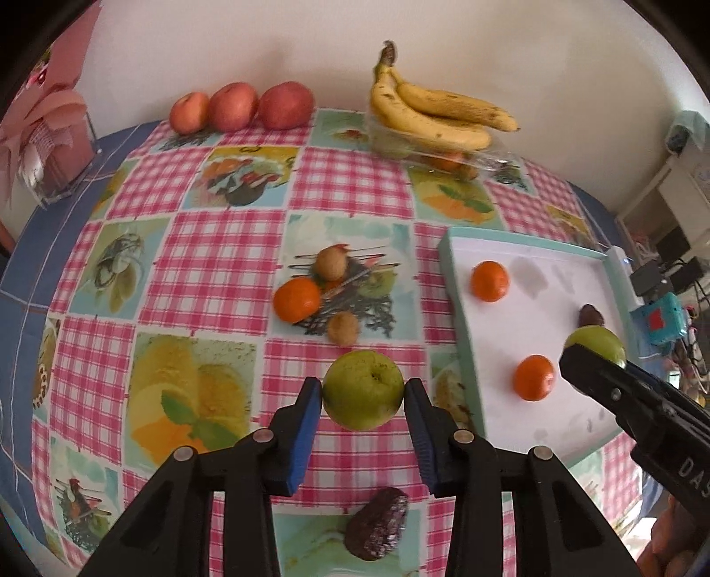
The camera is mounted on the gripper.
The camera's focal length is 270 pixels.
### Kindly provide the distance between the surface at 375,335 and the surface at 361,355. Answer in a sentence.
The distance of the surface at 375,335 from the surface at 361,355 is about 3.7 inches.

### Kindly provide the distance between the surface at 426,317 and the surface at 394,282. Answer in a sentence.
The distance of the surface at 426,317 from the surface at 394,282 is about 1.6 inches.

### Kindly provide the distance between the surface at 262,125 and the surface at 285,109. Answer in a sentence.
The distance of the surface at 262,125 from the surface at 285,109 is about 2.5 inches.

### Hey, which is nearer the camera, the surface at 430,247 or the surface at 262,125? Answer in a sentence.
Comparing the surface at 430,247 with the surface at 262,125, the nearer to the camera is the surface at 430,247.

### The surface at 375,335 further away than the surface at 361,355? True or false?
true

